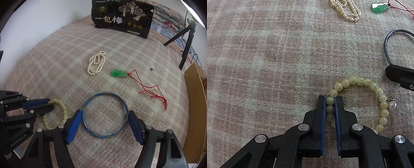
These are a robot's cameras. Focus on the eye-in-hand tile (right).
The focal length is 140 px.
The camera sees the loose pearl earring at [392, 105] at a depth of 116 mm.
From where the picture was taken, the plaid blanket at [249, 36] is about 142 mm away.
In camera coordinates, the spot at pixel [325, 58] has a depth of 133 mm.
Between the loose pearl earring at [392, 105] and the spot at pixel [325, 58], the distance is 81 mm.
Checking the spot at pixel [308, 121] against the spot at pixel [338, 56], the one with less depth is the spot at pixel [308, 121].
The scene depth at the spot at pixel [388, 51] is 132 mm.
